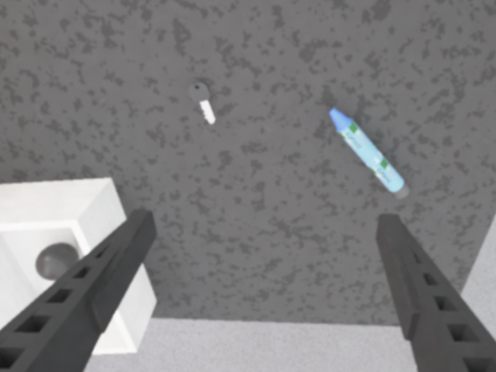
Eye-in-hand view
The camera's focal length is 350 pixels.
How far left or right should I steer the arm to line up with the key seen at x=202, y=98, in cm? 8.0 centimetres left
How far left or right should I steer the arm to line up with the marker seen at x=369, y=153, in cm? 8.0 centimetres right
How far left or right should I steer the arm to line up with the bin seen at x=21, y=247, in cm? 31.9 centimetres left
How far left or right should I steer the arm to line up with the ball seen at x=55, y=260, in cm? 25.4 centimetres left
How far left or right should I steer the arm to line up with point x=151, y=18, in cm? 11.6 centimetres left
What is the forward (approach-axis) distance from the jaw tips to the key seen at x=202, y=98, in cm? 22.4 centimetres
